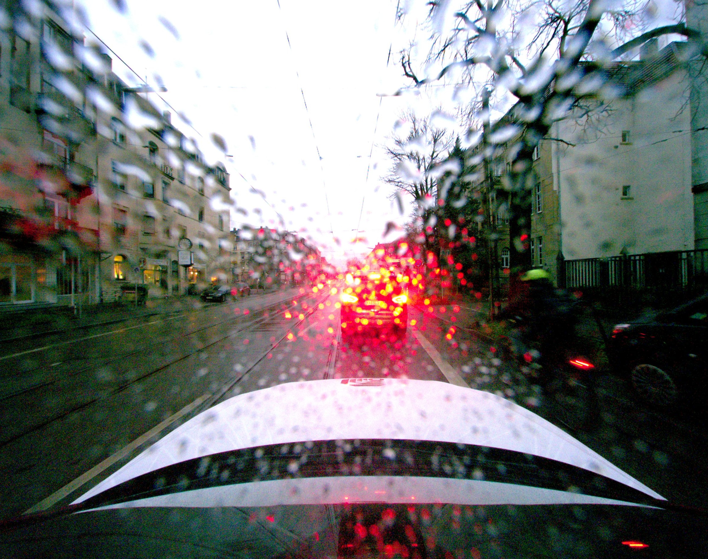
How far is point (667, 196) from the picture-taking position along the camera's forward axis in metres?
16.8

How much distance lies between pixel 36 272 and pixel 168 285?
33.9 feet

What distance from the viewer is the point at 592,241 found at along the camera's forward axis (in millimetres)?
18550

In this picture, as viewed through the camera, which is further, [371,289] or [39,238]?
[39,238]

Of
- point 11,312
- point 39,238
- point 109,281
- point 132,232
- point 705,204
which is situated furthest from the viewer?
point 132,232

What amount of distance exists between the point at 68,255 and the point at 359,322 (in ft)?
68.1

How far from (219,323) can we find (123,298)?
16.7 meters

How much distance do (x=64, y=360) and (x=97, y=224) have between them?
1860 cm

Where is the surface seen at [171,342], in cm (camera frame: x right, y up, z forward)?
(-490, -166, 694)

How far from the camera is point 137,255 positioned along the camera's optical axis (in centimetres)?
2197

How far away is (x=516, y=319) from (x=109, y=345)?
9.25 m

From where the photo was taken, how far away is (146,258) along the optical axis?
2233 centimetres

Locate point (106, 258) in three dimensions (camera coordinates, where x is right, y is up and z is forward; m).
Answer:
(-18.34, 1.38, 19.25)

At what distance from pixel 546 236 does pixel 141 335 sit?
77.7 ft

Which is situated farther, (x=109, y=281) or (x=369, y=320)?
(x=109, y=281)

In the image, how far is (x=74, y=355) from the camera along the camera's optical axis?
19.6 ft

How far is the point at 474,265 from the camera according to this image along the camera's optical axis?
17.6 m

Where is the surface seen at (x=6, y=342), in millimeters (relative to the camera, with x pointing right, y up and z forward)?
(-10402, -1890, 7831)

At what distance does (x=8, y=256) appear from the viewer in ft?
50.2

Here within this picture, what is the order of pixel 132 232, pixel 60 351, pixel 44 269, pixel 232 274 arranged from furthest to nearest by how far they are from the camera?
pixel 232 274, pixel 132 232, pixel 44 269, pixel 60 351

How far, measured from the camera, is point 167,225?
24436mm

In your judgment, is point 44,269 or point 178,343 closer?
point 178,343

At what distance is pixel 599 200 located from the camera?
1859cm
